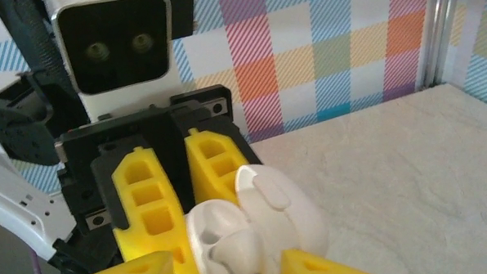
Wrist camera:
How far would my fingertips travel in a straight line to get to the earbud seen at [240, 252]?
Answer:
The gap from the gripper tips to the earbud seen at [240, 252] is around 0.3 inches.
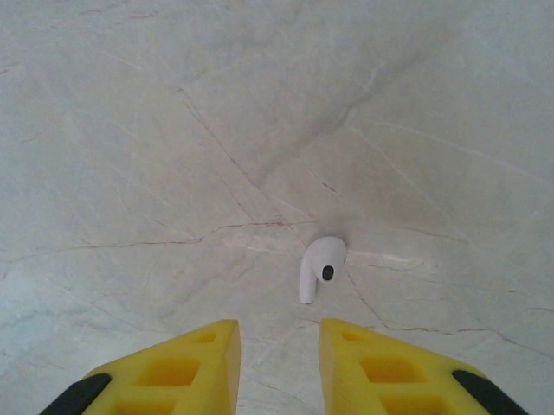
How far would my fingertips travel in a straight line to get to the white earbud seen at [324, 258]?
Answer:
The gap from the gripper tips to the white earbud seen at [324, 258] is around 1.3 inches.
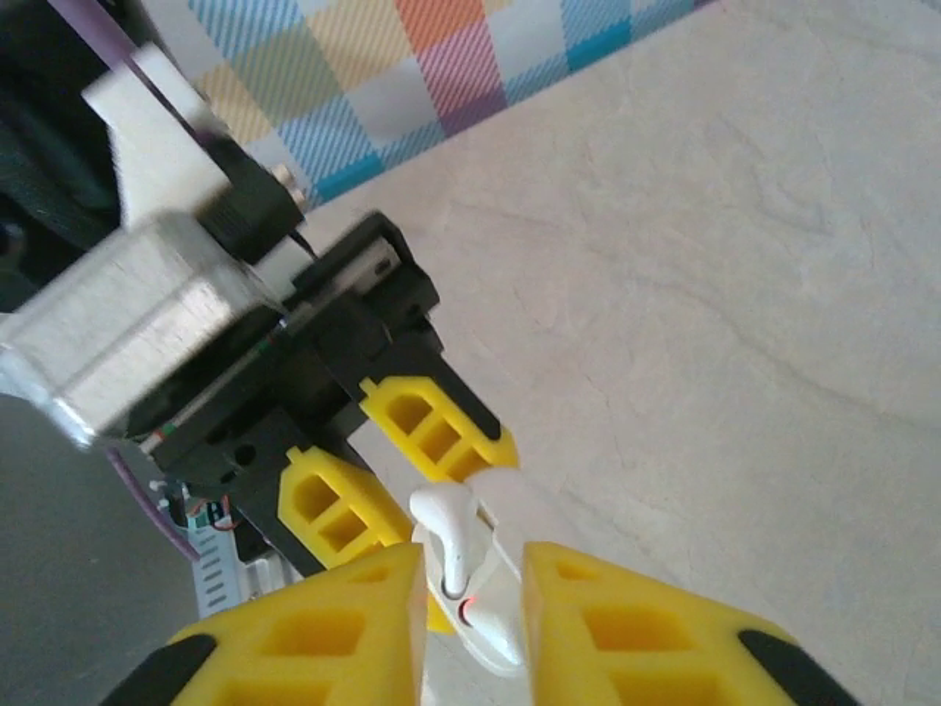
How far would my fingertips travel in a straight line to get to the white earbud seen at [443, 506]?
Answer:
The gap from the gripper tips to the white earbud seen at [443, 506] is around 1.6 inches.
